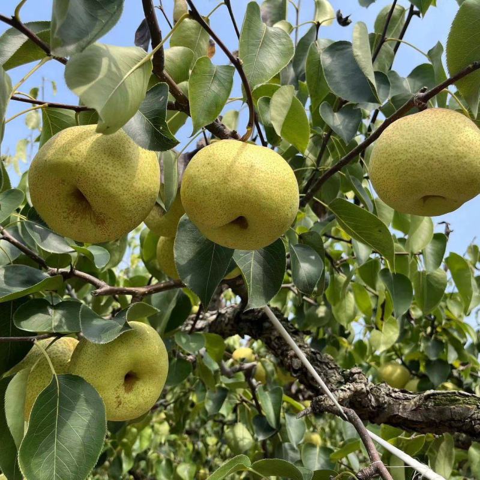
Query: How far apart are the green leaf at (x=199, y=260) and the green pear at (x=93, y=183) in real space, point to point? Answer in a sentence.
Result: It's about 14.7 centimetres.
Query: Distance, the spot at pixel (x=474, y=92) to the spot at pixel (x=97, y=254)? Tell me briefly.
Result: Best guess: 35.7 centimetres.
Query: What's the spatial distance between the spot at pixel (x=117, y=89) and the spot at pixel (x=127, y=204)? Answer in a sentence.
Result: My estimate is 10.3 centimetres.
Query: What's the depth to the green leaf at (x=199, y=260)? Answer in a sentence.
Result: The green leaf at (x=199, y=260) sits about 67.2 centimetres away.
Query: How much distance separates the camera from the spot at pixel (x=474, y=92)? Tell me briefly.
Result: Maybe 61.0 centimetres.
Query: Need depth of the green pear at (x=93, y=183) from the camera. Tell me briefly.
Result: About 55.3 centimetres.
